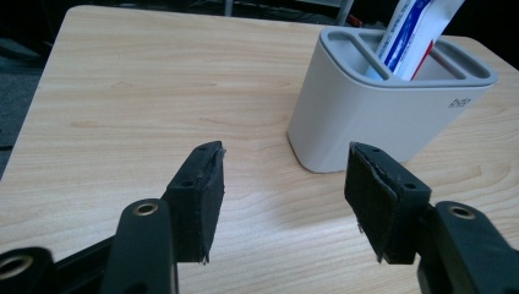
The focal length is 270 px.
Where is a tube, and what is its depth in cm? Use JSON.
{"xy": [411, 33], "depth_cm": 21.5}
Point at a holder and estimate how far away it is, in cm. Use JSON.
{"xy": [378, 115], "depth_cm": 20.4}
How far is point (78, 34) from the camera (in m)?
0.329
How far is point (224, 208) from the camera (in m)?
0.222
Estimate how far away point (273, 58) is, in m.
0.384
